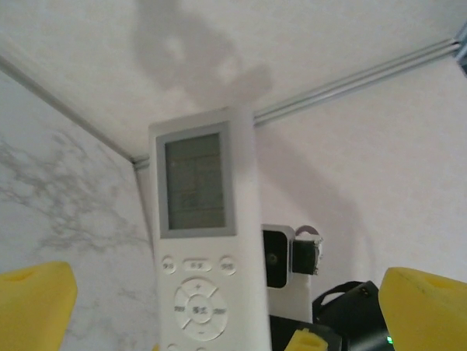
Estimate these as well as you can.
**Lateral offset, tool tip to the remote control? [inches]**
0.4 inches left

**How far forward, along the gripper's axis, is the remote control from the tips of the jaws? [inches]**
about 1.3 inches

